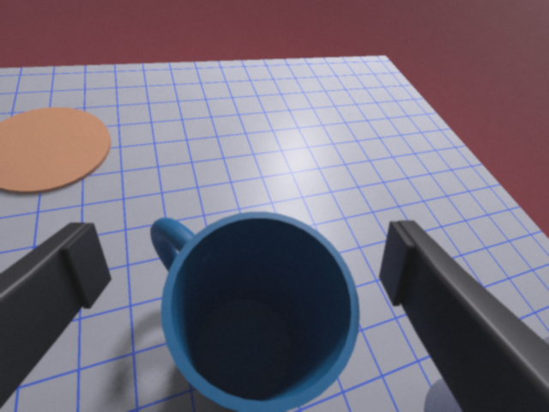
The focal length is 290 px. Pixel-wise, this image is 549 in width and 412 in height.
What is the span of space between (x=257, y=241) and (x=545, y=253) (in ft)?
0.973

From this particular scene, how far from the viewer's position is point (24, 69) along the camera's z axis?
0.307 meters

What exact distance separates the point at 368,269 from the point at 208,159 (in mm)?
172

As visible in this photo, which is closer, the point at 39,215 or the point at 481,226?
the point at 39,215

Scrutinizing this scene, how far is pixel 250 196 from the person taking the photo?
0.259 meters

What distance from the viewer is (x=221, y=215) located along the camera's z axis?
0.802 ft

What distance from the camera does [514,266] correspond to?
260 mm

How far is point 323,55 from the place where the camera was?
1983 millimetres

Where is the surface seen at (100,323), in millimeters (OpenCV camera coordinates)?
(-110, 74, 187)

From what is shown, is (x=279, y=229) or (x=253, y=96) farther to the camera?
(x=253, y=96)

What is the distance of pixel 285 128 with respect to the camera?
317 mm

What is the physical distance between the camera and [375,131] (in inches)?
13.26

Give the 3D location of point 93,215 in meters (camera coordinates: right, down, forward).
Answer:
(-0.139, 0.007, 0.227)

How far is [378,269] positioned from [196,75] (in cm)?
29.1

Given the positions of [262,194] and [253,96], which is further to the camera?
[253,96]

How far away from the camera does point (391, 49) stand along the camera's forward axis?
2.182 m

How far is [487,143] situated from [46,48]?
250.5 centimetres
